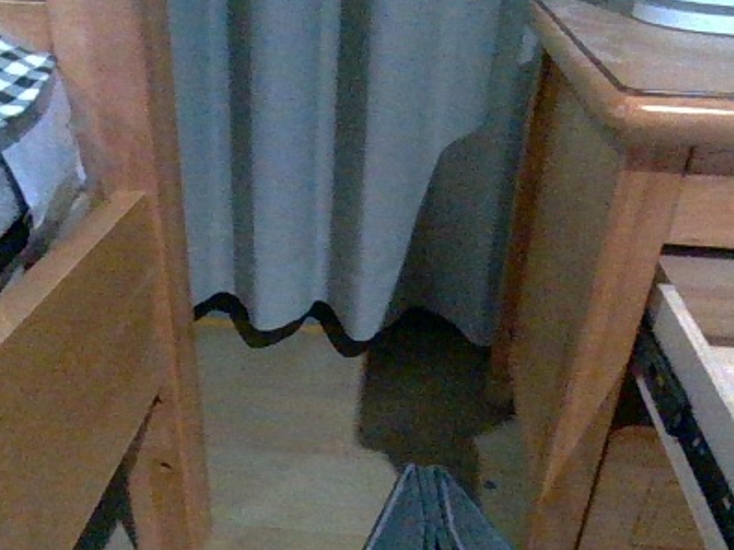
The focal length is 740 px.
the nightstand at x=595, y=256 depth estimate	46.7 cm
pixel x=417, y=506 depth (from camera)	8.7 cm
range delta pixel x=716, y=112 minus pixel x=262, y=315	-60.2 cm
